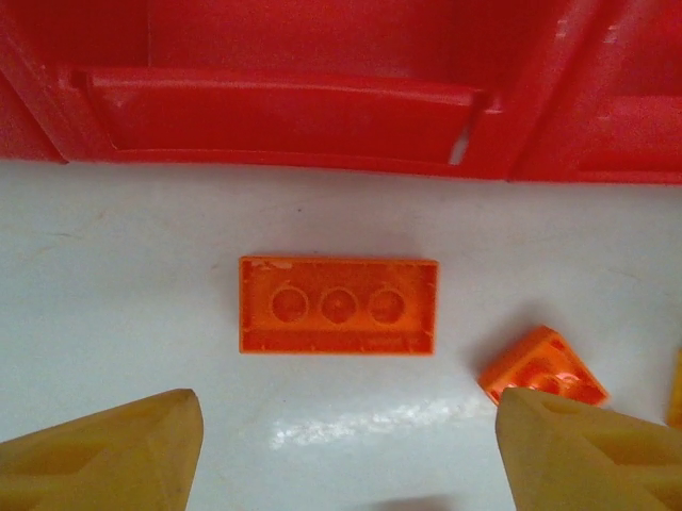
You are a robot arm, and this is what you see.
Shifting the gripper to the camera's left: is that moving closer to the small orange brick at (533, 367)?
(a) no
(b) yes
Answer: (a)
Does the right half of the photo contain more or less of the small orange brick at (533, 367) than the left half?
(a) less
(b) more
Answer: (b)
